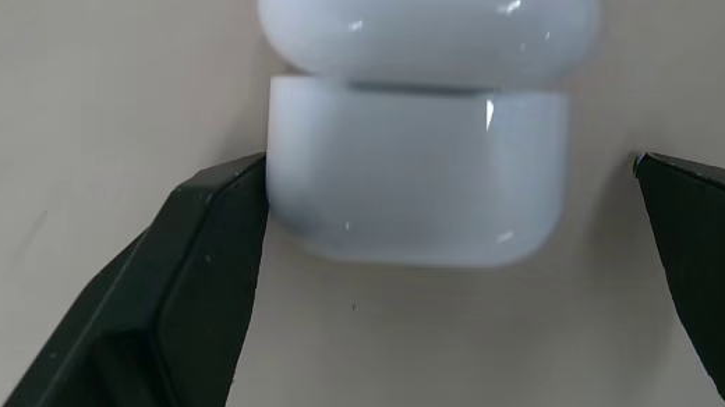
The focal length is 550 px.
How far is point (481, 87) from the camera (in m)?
0.080
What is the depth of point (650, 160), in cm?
9.4
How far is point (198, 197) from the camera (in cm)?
7.3
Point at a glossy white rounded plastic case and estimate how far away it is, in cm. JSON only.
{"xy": [439, 179], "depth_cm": 8.2}
